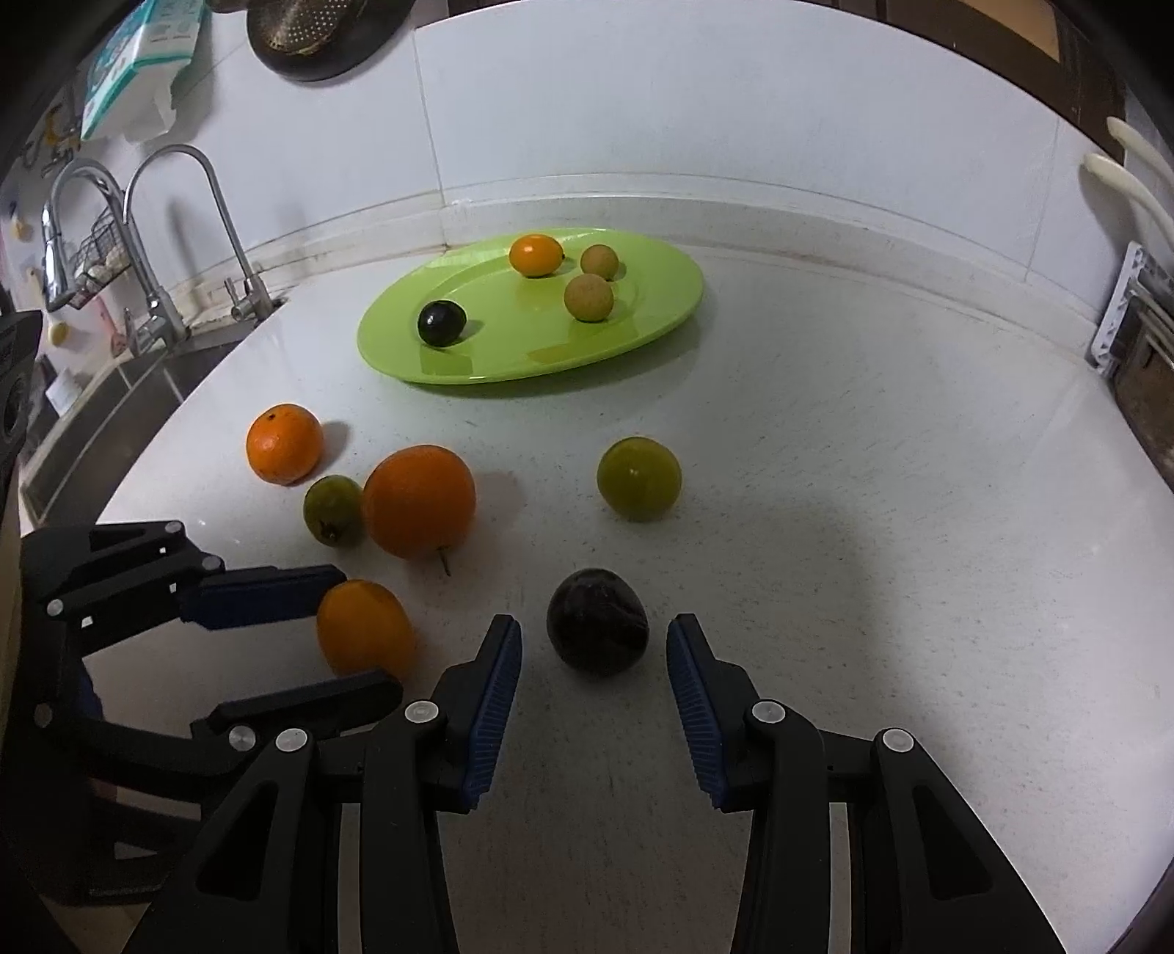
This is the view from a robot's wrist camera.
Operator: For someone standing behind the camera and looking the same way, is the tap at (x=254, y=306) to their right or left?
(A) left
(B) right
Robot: (A)
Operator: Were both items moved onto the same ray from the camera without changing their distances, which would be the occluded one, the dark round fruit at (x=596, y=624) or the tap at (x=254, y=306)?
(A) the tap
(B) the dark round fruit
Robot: (A)
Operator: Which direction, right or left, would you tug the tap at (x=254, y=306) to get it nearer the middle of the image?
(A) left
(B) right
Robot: (B)
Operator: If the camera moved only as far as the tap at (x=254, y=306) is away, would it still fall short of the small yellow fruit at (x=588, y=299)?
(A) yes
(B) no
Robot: (B)
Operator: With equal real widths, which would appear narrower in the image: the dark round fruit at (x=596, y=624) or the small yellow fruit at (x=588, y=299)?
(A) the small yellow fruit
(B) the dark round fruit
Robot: (A)
